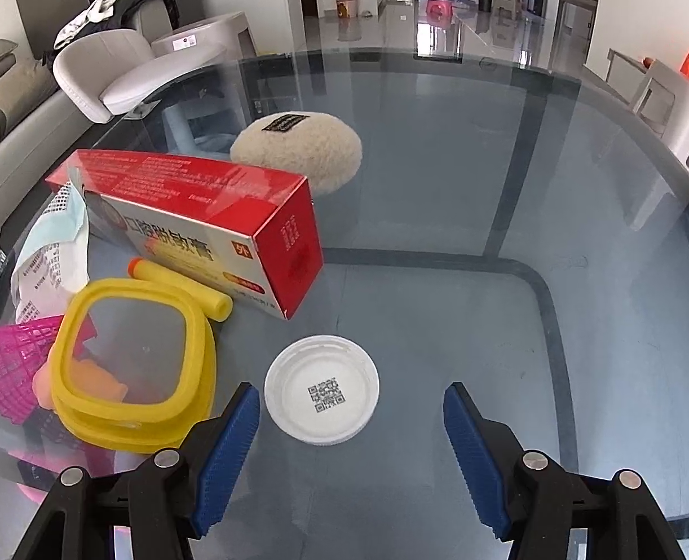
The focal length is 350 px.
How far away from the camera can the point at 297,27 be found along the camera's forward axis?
188.3 cm

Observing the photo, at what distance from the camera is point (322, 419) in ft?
0.386

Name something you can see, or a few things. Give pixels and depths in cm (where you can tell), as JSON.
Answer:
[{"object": "round white plastic lid", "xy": [321, 390], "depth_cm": 12.3}, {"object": "glass counter", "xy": [602, 207]}]

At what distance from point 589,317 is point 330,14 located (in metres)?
4.033

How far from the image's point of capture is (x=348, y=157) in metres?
0.174

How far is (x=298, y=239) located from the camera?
0.131m

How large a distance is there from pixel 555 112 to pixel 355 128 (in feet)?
0.797

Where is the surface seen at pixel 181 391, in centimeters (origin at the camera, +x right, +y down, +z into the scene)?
(-5.6, 3.7, 10.5)

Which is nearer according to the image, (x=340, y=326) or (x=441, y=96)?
(x=340, y=326)

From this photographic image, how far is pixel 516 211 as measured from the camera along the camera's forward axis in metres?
0.193

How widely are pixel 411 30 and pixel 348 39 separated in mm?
724

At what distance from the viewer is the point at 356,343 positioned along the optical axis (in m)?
0.141

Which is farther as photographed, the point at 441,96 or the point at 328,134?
the point at 441,96

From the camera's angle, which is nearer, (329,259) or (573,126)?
(329,259)

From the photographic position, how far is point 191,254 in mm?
136

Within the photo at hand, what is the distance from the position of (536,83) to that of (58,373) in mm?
551

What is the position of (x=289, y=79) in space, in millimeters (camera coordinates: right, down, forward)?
(-70, -256, 385)

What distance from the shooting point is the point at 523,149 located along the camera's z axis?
247 mm
